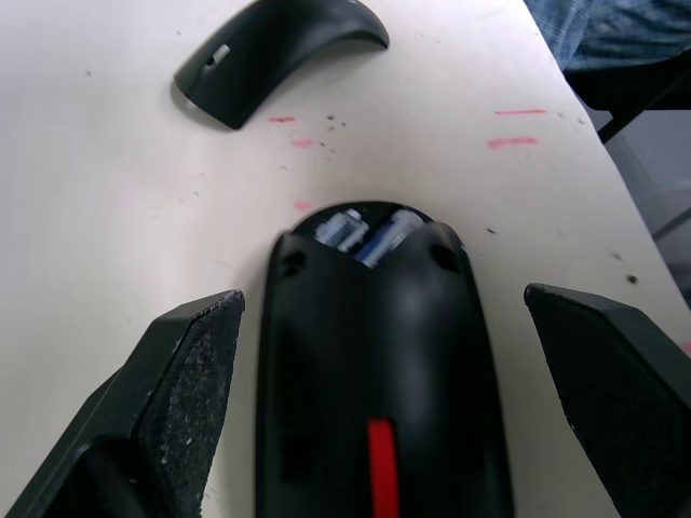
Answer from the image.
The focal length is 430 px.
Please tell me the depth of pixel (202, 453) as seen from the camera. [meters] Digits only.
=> 0.073
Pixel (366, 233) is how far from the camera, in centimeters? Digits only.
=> 13.1
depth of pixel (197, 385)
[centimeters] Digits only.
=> 7.2
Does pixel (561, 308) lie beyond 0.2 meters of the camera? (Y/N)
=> N
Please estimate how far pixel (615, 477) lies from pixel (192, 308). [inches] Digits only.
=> 3.2
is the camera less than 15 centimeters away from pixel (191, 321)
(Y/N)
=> Y
